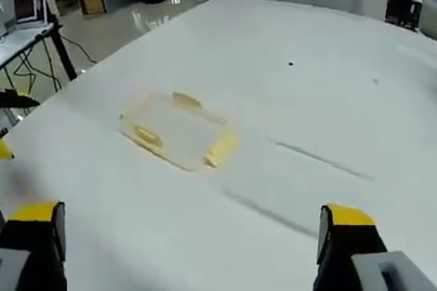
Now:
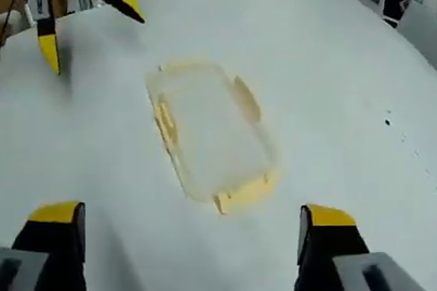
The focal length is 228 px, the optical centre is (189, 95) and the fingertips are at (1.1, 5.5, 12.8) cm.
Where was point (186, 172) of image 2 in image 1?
[177, 158]
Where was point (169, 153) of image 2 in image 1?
[158, 155]
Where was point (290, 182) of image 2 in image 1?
[246, 130]
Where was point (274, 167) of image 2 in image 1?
[228, 127]
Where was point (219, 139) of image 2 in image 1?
[185, 131]
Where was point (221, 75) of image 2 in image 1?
[163, 98]
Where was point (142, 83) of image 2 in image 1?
[114, 131]
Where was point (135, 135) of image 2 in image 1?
[131, 158]
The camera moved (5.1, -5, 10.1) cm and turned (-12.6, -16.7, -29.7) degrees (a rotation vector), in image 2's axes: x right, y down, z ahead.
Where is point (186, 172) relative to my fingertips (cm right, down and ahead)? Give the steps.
In image 1: (177, 158)
Lens distortion: small
Corrected for the turn = (177, 158) rotated by (12.6, 16.7, 29.7) degrees = (224, 112)
Parallax in y = 112 - 172 = -60 px
Pixels from centre = 112 - 95 = 17 px
Depth = (focal length · move down - pixels from centre · move ahead) / parallax = (228 · (-5) - 17 · 10.1) / (-60) = (-1140 - 171.7) / (-60) = -1311.7 / (-60) = 21.9 cm
Right of the camera ≈ -0.3 cm
Down from the camera ≈ 7.7 cm
From the fingertips = (right, down, depth) - fingertips = (-0.3, 7.7, 21.9) - (1.1, 5.5, 12.8) = (-1.4, 2.2, 9.1) cm
Would the fingertips close on that exact spot? no
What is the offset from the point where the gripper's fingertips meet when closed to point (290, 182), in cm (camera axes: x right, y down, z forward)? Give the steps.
In image 1: (246, 130)
Lens distortion: too large to triangulate
Estimated depth ≈ 21.3 cm
Right of the camera ≈ 10.7 cm
Down from the camera ≈ 9.2 cm
From the fingertips = (right, down, depth) - fingertips = (10.7, 9.2, 21.3) - (1.1, 5.5, 12.8) = (9.6, 3.7, 8.5) cm
Would the fingertips close on that exact spot? no
